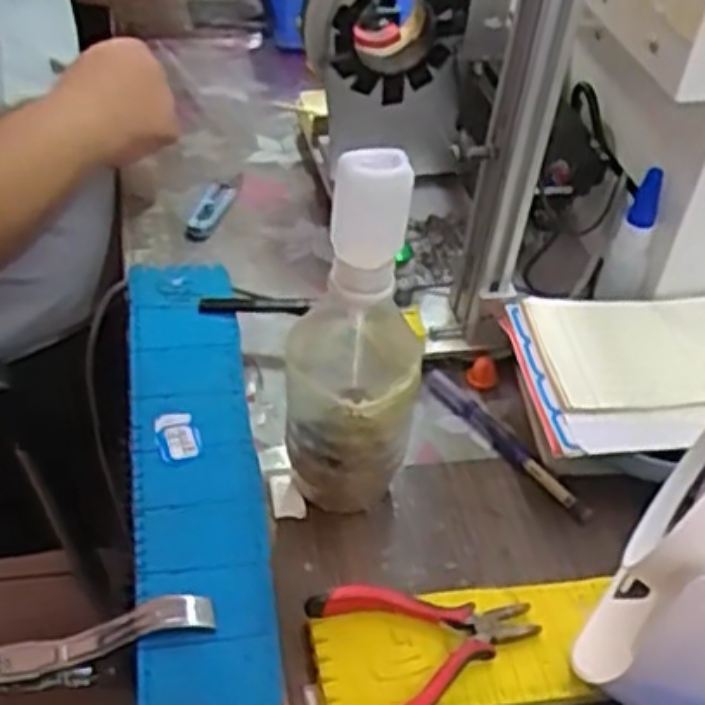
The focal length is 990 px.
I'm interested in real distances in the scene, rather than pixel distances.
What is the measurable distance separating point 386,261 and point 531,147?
0.474 ft

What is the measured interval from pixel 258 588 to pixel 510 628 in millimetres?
134

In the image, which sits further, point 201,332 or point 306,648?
point 201,332

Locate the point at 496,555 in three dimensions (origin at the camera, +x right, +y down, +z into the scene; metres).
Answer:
(0.084, 0.119, 0.573)

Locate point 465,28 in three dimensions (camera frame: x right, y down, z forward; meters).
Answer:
(0.082, -0.235, 0.742)

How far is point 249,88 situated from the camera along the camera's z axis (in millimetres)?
1048

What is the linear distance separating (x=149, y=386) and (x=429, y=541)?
0.203 m

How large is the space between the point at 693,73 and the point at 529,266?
224mm

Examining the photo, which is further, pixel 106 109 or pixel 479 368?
pixel 106 109

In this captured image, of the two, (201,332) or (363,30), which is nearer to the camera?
(201,332)

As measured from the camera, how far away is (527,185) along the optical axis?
1.943ft

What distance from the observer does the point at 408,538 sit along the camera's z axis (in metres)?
0.574

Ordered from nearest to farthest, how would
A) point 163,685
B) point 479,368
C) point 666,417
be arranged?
point 163,685 < point 666,417 < point 479,368

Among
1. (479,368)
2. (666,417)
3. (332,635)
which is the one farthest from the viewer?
(479,368)

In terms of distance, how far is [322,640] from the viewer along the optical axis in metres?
0.503

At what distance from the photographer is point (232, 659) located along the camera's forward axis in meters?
0.474

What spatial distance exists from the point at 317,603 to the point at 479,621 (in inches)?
3.34

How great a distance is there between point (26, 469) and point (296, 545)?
0.291 meters

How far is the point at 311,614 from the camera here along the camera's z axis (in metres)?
0.509

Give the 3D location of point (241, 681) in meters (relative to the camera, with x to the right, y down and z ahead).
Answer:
(-0.054, 0.158, 0.463)

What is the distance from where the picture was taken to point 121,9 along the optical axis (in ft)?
3.897

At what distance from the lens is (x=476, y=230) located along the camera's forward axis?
641 mm

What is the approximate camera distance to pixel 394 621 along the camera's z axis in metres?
0.509
